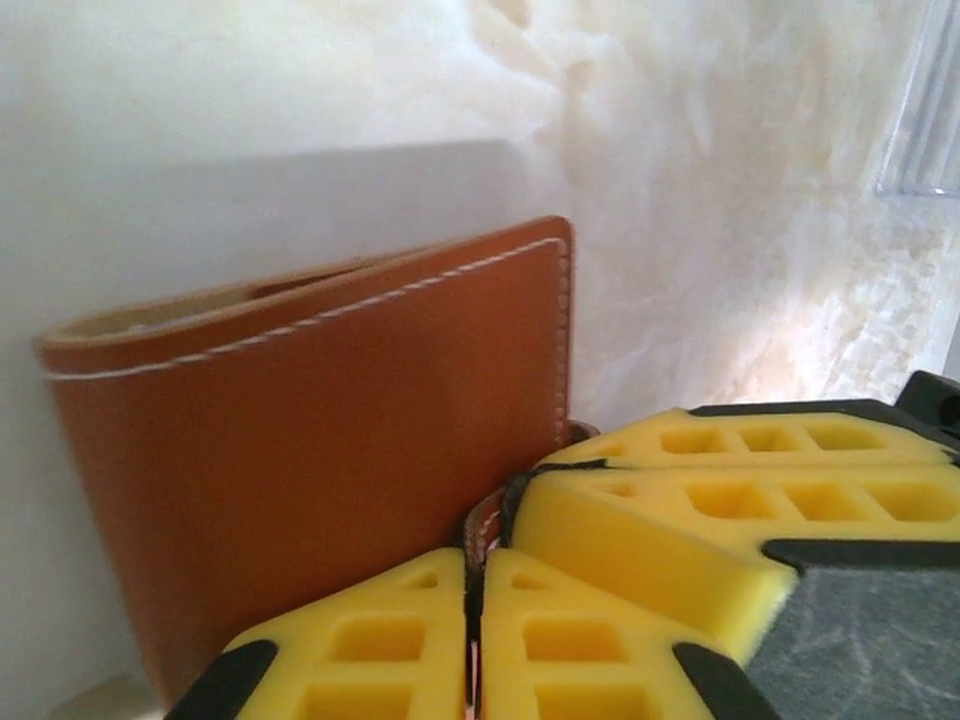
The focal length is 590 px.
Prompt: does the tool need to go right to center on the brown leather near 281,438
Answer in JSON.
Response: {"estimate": false}

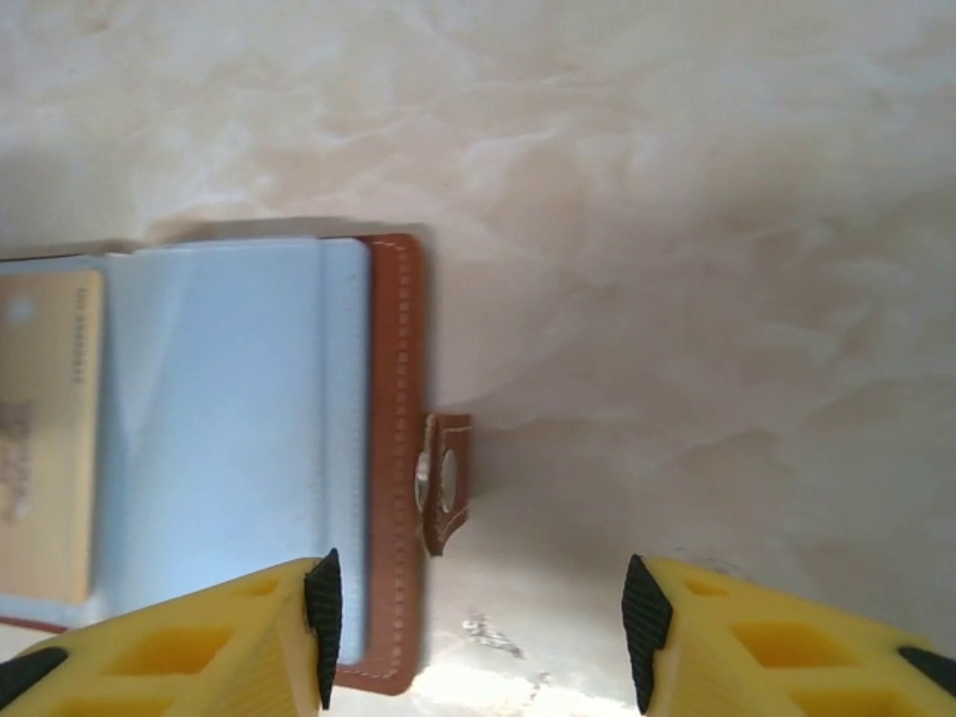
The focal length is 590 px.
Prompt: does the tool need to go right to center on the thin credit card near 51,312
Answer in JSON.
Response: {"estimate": false}

